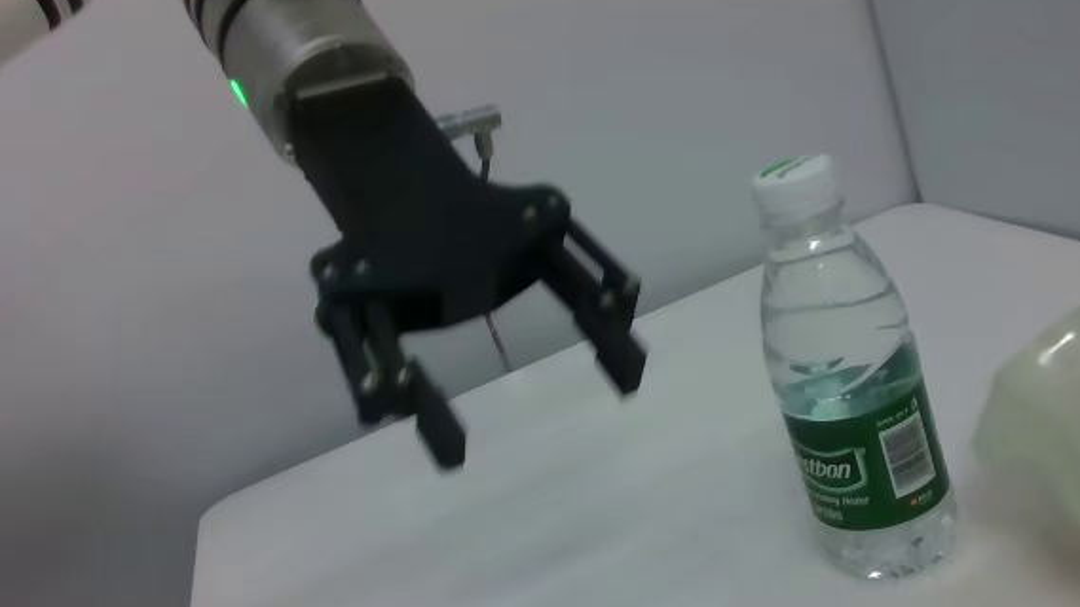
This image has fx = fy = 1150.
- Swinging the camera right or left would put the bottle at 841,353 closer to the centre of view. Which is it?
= right
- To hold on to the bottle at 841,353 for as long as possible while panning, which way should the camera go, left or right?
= right
